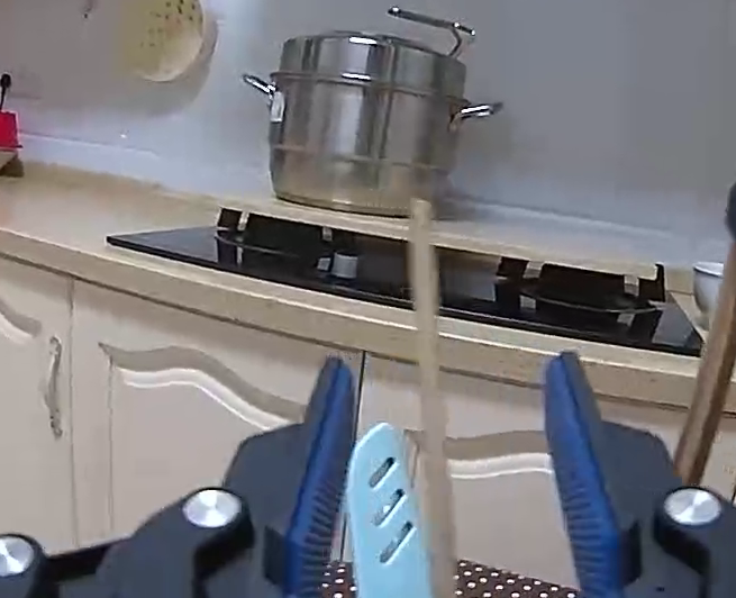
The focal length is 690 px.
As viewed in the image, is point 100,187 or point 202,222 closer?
point 202,222

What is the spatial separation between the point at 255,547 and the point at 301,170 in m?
0.886

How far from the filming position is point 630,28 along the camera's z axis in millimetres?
1091

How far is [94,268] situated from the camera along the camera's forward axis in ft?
2.674

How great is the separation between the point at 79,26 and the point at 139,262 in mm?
999

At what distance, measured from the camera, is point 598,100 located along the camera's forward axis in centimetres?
113.2

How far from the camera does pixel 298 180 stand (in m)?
0.943

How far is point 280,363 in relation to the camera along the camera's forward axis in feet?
2.459

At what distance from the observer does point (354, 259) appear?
2.721ft

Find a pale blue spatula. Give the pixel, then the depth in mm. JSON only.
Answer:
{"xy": [390, 577], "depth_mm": 187}

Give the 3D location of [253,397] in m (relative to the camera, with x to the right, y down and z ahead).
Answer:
(-0.129, 0.112, 0.768)

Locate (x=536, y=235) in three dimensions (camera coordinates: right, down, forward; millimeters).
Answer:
(247, -91, 991)

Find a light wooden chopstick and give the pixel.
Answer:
(429, 374)

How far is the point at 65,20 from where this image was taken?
149.5cm

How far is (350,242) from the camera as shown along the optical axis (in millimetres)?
878

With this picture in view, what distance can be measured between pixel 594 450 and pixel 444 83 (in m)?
0.890

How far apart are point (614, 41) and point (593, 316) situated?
1.920ft

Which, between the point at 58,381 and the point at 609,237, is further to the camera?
the point at 609,237

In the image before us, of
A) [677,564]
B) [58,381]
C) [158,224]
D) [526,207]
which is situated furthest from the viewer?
[526,207]
